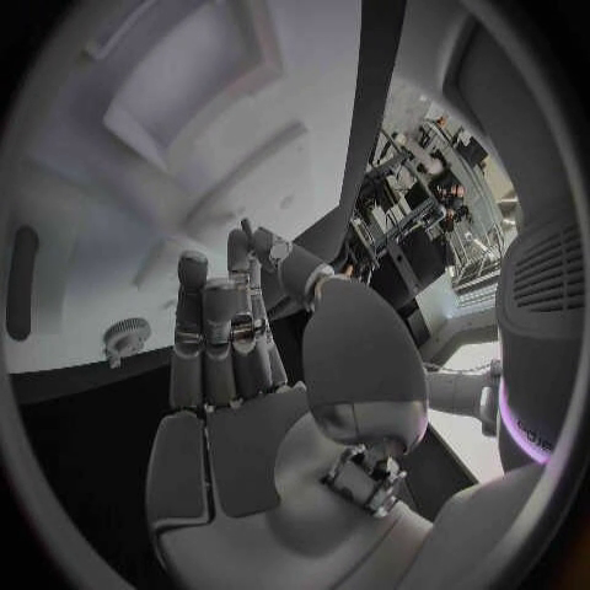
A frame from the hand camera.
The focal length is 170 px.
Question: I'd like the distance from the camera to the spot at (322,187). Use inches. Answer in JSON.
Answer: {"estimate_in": 7}

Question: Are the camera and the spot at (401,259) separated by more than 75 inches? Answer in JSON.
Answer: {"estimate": false}

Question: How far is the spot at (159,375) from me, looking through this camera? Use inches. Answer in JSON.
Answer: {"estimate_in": 14}

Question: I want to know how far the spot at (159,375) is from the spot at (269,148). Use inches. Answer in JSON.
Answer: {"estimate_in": 20}

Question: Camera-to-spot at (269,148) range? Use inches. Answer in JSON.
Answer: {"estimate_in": 4}

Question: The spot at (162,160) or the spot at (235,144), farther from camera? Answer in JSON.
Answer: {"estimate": "spot at (235,144)"}

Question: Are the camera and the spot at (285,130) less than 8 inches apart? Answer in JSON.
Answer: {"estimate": true}

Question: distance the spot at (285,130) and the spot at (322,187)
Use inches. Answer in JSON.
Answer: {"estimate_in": 4}

